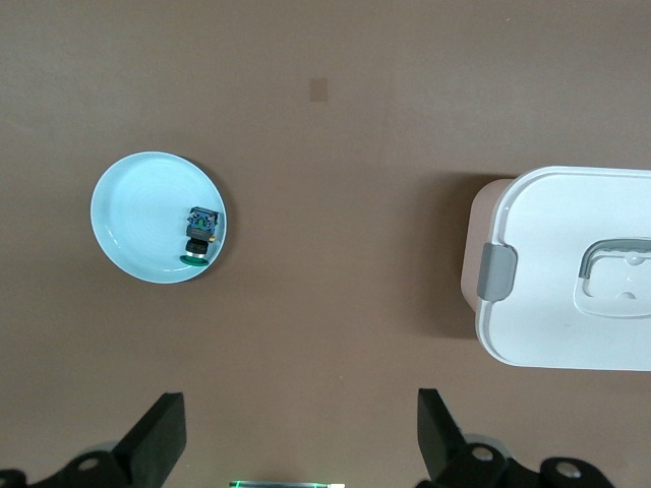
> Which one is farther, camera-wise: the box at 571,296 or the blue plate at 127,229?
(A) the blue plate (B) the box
(A) the blue plate
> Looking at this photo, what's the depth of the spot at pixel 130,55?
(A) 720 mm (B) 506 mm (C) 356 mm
(B) 506 mm
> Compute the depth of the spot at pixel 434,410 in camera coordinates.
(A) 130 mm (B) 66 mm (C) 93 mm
(A) 130 mm
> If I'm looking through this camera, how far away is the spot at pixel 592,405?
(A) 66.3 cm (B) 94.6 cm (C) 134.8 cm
(A) 66.3 cm
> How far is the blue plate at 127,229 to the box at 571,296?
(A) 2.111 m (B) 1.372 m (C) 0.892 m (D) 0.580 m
(D) 0.580 m
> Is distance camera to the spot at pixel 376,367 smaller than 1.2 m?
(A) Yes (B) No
(A) Yes
